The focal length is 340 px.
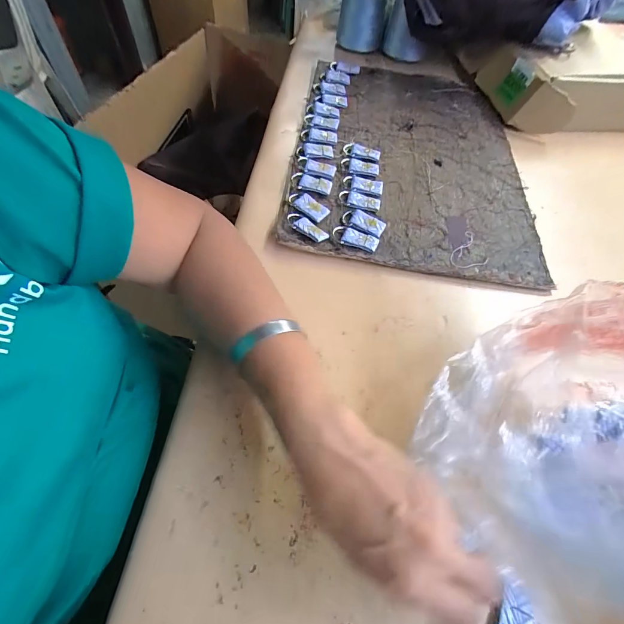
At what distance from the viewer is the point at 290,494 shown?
24.2 cm

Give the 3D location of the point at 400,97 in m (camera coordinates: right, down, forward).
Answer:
(0.134, -0.325, 0.517)

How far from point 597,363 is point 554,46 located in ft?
1.58

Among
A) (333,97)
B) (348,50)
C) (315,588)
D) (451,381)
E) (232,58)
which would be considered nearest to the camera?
(315,588)

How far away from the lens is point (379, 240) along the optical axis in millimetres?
368

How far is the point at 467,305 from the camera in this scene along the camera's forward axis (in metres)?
0.34

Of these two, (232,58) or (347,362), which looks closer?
(347,362)

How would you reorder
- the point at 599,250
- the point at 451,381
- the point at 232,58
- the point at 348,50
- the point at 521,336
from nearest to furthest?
1. the point at 451,381
2. the point at 521,336
3. the point at 599,250
4. the point at 348,50
5. the point at 232,58

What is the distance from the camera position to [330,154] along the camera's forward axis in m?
0.44

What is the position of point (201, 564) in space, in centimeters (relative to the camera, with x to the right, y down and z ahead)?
(-7.0, 16.1, 21.8)

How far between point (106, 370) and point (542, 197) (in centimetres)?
50.7

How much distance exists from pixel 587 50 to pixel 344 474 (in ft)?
2.19

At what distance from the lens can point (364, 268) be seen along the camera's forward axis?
1.149 ft

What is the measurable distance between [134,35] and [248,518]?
245.5 centimetres

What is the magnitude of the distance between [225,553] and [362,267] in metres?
0.26

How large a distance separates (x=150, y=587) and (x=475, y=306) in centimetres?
33.5

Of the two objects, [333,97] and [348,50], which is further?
[348,50]

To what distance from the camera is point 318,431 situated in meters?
0.19

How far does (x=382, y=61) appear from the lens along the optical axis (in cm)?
59.6

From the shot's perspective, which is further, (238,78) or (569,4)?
(238,78)

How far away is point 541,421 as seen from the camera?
0.23 metres

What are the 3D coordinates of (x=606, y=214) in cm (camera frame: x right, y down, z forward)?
(37.1, -12.3, 43.1)

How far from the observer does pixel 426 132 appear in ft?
1.58
